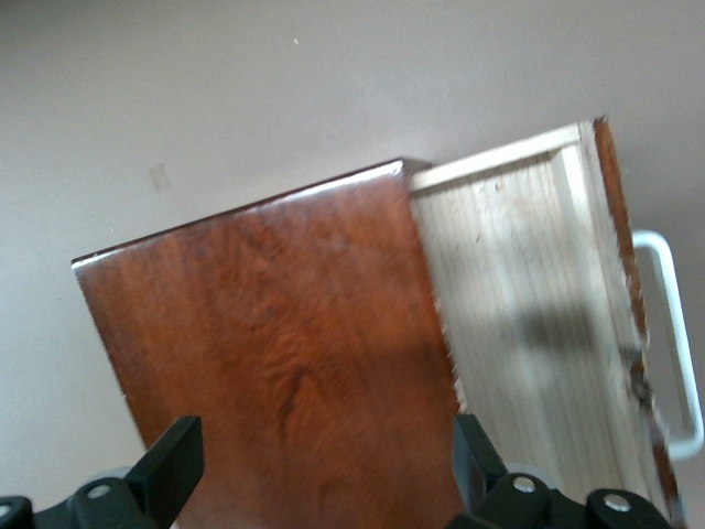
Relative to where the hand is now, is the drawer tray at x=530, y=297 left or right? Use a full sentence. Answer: To grasp the drawer tray at x=530, y=297, the jaws have to slide right.
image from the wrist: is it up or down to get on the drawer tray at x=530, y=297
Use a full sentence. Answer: For the jaws to point directly at the drawer tray at x=530, y=297, the camera frame direction is up.
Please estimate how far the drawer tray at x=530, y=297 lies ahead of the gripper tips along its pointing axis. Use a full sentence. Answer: Measured along the approach axis, the fingertips are short of the drawer tray at x=530, y=297 by 169 millimeters.
